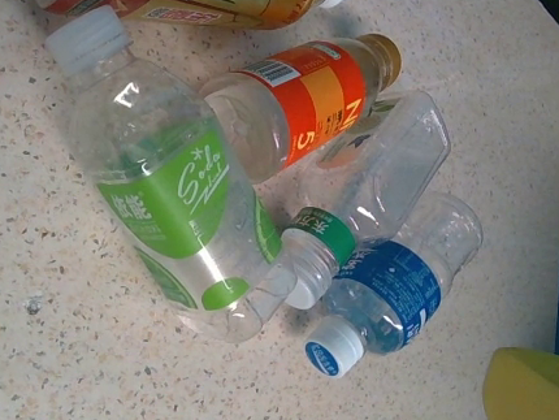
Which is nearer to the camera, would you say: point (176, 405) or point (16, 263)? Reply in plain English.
In the comparison between point (176, 405) and point (16, 263), the closer to the camera is point (16, 263).
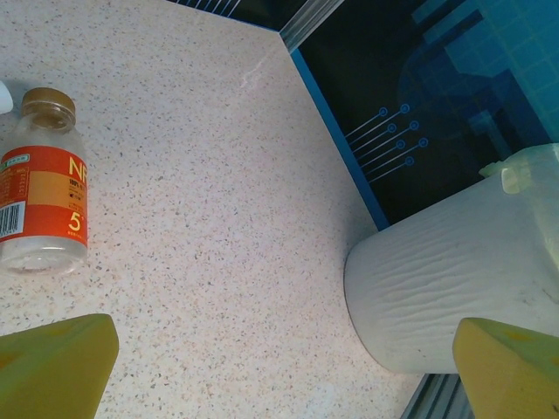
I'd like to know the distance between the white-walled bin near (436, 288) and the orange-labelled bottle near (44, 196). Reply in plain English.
The distance of the white-walled bin near (436, 288) from the orange-labelled bottle near (44, 196) is about 15.9 inches.
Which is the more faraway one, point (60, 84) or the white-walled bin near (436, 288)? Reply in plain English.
Of point (60, 84) and the white-walled bin near (436, 288), the one sitting further away is the white-walled bin near (436, 288).
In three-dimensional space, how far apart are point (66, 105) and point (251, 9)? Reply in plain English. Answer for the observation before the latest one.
The distance separating point (66, 105) and point (251, 9) is roughly 4.0 inches.
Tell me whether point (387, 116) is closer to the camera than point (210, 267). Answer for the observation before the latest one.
No.
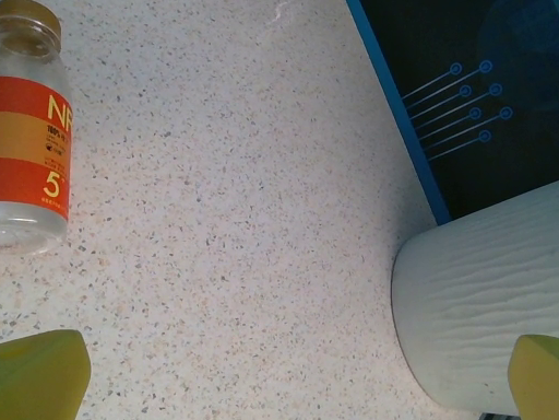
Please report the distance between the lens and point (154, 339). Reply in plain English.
Seen from the camera, point (154, 339) lies at a depth of 11.8 inches.
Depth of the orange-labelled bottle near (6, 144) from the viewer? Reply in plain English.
Along the camera's viewing axis, the orange-labelled bottle near (6, 144) is 8.6 inches out.
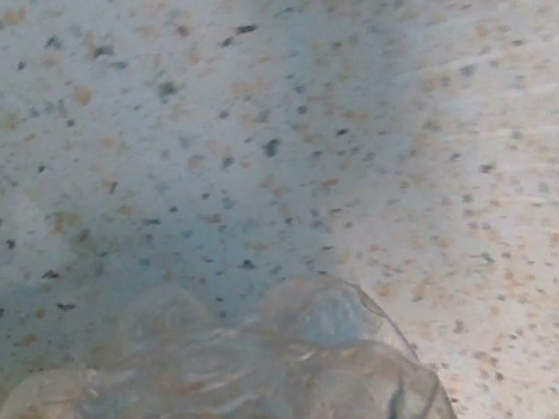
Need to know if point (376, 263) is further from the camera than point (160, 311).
Yes.
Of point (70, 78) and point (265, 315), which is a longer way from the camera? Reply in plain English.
As for point (70, 78) and point (265, 315), the farther away is point (265, 315).
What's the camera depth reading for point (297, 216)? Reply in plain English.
The camera's distance to point (297, 216) comes out to 5.1 inches.
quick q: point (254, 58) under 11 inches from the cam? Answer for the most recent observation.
Yes.
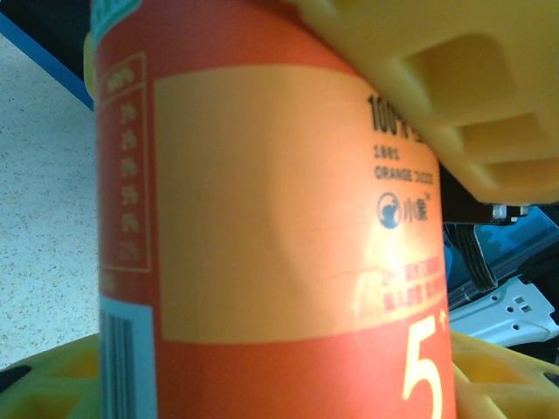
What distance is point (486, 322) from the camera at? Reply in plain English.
Seen from the camera, point (486, 322) lies at a depth of 14.7 inches.
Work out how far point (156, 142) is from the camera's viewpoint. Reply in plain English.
Point (156, 142) is at a depth of 1.7 inches.
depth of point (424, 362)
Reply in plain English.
Point (424, 362) is at a depth of 1.9 inches.
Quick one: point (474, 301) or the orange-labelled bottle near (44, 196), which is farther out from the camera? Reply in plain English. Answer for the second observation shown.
Out of the orange-labelled bottle near (44, 196) and point (474, 301), the one further from the camera is point (474, 301).
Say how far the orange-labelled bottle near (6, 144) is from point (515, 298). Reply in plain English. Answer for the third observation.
The distance separating the orange-labelled bottle near (6, 144) and point (515, 298) is roughly 16.1 inches.
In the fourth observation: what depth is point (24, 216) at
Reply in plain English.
The depth of point (24, 216) is 3.8 inches.
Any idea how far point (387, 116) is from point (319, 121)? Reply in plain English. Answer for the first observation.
As the crow flies, point (387, 116) to point (319, 121) is 3.4 inches.
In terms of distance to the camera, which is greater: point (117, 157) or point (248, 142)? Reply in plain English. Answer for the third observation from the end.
Out of point (117, 157) and point (248, 142), the one further from the camera is point (248, 142).
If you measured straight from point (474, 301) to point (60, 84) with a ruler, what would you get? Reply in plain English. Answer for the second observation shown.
The distance from point (474, 301) to point (60, 84) is 19.5 inches.
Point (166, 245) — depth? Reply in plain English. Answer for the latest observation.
Measured from the camera, point (166, 245) is 1.7 inches away.
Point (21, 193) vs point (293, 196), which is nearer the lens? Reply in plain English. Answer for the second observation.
In the comparison between point (21, 193) and point (293, 196), the closer to the camera is point (21, 193).
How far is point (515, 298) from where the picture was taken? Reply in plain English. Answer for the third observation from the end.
Point (515, 298) sits 15.1 inches from the camera.
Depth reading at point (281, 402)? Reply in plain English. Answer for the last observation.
Seen from the camera, point (281, 402) lies at a depth of 1.6 inches.
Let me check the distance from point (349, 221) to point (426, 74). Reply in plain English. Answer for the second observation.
Taking depth into account, point (349, 221) and point (426, 74) are 11.8 inches apart.
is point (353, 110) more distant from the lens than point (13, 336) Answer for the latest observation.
No.
